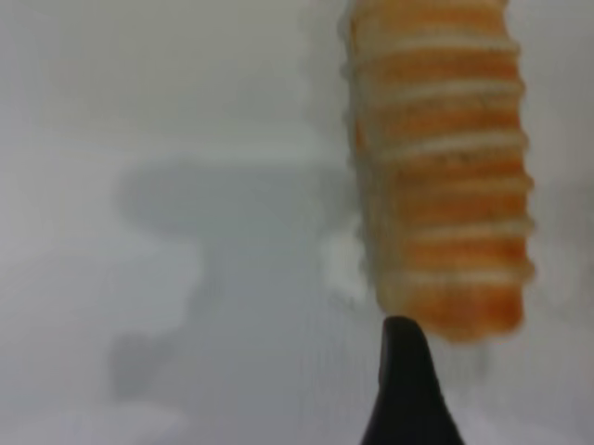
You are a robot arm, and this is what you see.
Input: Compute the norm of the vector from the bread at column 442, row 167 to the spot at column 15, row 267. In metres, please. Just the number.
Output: 0.168
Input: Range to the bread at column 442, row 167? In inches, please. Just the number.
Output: 8.1
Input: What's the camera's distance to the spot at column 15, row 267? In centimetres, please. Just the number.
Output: 22.5
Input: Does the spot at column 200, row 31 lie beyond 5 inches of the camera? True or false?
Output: True
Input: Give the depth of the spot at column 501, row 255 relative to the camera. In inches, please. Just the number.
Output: 8.2
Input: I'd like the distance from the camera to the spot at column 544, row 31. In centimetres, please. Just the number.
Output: 25.8
